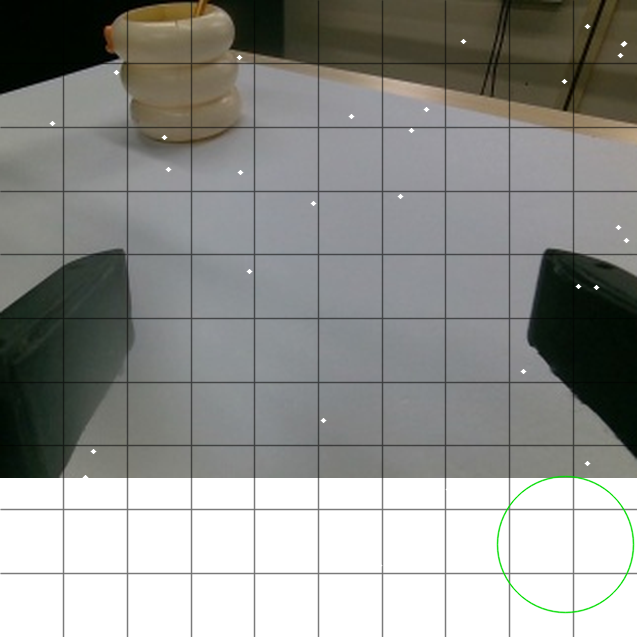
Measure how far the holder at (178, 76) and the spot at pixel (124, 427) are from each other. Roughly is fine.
about 27 centimetres
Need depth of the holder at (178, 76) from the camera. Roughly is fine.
about 34 centimetres
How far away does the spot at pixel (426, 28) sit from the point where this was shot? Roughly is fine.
about 142 centimetres
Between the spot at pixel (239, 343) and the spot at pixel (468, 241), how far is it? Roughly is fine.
about 15 centimetres
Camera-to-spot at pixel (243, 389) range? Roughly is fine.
about 18 centimetres
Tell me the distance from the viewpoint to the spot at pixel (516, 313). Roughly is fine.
about 22 centimetres
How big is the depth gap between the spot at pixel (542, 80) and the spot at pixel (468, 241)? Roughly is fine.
about 108 centimetres
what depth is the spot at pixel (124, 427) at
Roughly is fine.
about 17 centimetres
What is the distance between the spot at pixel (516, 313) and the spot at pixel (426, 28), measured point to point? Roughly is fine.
about 142 centimetres
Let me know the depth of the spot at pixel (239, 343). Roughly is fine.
about 20 centimetres
